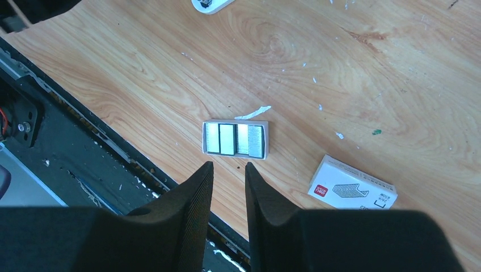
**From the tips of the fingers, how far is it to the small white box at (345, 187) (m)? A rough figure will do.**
0.09 m

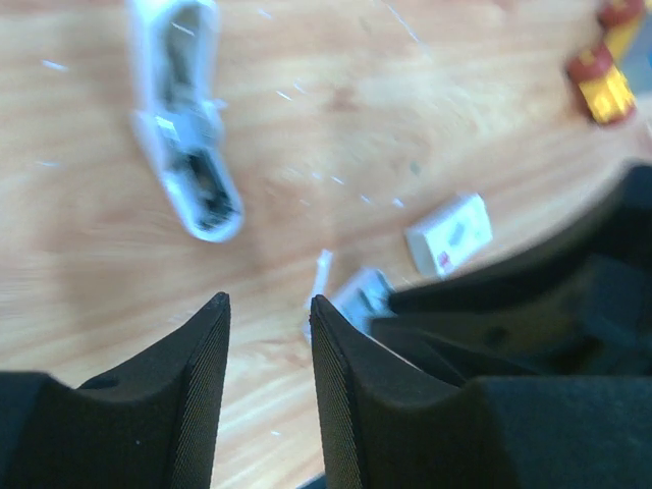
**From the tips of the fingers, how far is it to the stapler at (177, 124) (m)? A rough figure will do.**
0.08 m

